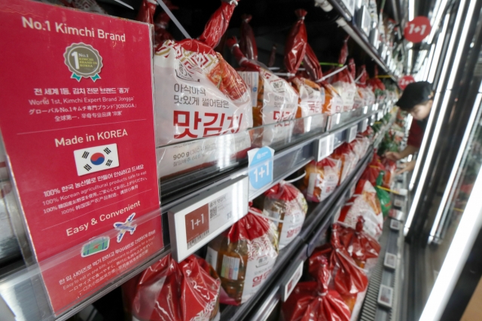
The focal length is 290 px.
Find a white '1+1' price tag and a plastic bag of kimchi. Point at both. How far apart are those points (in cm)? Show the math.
White '1+1' price tag: at (291, 282), depth: about 58.8 cm
Plastic bag of kimchi: at (300, 81), depth: about 57.8 cm
Difference in the image plane: about 40.9 cm
Depth difference = 58.8 - 57.8 = 1.0 cm
Distance = sqrt(difference in the image plane^2 + depth difference^2) = sqrt(40.9^2 + 1.0^2) = 40.9 cm
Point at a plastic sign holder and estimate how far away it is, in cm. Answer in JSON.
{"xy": [206, 216], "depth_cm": 32.4}
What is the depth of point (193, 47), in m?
0.345
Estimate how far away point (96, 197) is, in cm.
23.9
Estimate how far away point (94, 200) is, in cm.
23.9
